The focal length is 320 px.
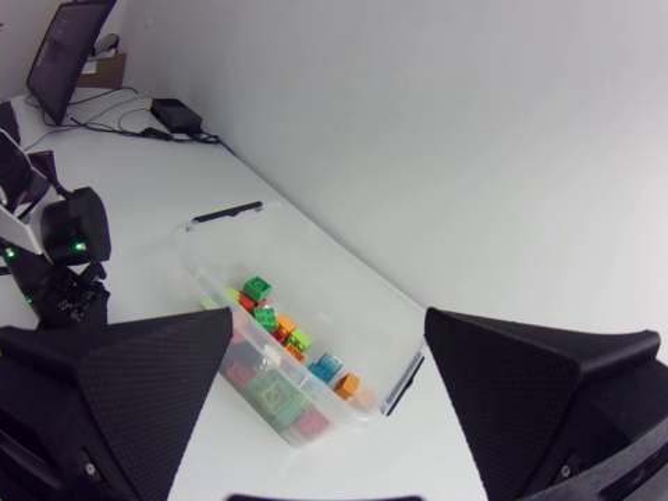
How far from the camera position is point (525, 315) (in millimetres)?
544

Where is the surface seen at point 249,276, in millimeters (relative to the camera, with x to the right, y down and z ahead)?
(-133, 42, 490)

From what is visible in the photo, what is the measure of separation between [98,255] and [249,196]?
22.74 inches

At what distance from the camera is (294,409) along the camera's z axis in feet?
0.966

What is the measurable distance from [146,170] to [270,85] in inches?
16.28

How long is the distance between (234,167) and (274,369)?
73.0 cm

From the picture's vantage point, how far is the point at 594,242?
0.430m

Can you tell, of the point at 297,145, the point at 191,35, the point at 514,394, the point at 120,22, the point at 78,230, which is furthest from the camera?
the point at 120,22

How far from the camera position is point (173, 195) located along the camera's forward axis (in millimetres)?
653

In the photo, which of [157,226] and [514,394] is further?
[157,226]

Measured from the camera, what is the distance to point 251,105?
0.860 meters

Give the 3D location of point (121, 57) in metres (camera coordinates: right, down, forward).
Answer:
(-1.409, -1.252, 1.448)

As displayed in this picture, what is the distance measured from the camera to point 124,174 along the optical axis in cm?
63.0

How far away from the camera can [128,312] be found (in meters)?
0.388

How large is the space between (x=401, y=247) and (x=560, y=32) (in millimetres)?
567

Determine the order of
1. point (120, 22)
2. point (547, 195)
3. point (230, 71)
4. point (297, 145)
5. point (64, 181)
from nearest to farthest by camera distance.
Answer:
1. point (547, 195)
2. point (64, 181)
3. point (297, 145)
4. point (230, 71)
5. point (120, 22)

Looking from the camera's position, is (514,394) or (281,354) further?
(281,354)

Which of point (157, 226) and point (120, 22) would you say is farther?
point (120, 22)

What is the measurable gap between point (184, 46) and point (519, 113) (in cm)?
128.0

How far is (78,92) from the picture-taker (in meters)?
0.898

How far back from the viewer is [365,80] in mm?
629

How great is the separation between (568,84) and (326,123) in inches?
21.59

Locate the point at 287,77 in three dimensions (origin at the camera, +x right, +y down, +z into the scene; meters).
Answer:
(-0.125, -0.464, 0.753)
